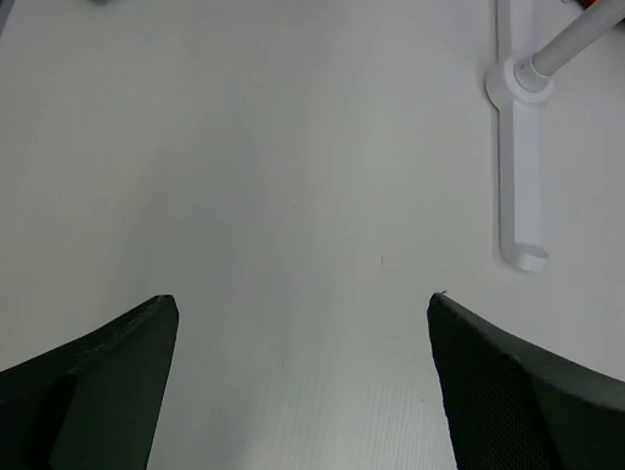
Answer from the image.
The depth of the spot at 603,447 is 2.5in.
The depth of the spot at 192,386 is 13.7in.
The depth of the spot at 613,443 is 2.4in.
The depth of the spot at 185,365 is 13.8in.
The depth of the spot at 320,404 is 14.3in.
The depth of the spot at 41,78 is 15.2in.
